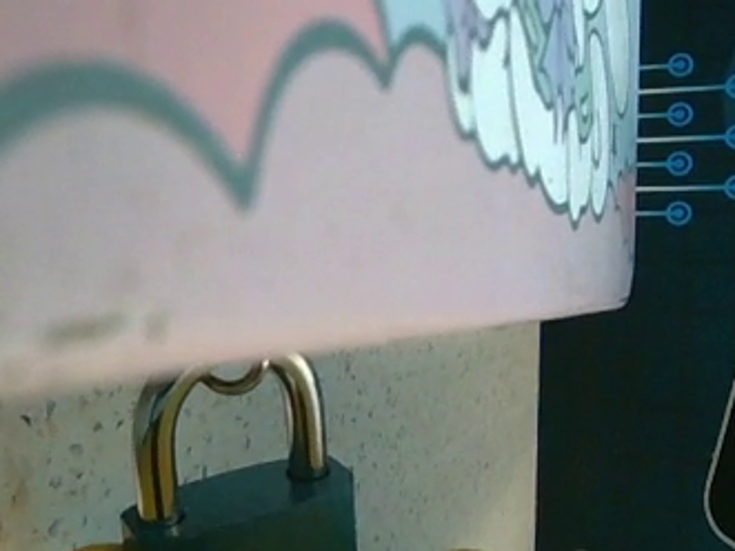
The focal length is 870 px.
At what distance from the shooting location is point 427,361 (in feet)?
1.107

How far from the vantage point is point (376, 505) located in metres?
0.280

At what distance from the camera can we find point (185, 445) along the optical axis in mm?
166

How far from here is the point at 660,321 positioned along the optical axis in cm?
66.6

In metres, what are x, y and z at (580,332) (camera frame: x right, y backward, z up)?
(0.162, -0.684, -0.044)

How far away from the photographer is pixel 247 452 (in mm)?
192

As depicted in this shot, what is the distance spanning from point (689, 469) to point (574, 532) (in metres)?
0.097

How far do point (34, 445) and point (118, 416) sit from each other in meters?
0.022

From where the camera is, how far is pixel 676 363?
0.662 meters

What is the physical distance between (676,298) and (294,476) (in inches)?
24.29

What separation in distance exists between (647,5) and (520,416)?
34.3 centimetres

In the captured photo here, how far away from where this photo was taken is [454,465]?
385 mm

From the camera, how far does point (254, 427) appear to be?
19.5 cm

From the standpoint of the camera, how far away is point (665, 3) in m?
0.678

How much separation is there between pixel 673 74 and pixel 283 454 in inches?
22.10

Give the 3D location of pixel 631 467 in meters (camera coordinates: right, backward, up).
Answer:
(0.196, -0.667, -0.144)

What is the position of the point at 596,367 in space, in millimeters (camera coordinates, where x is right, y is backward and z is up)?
(172, -679, -70)
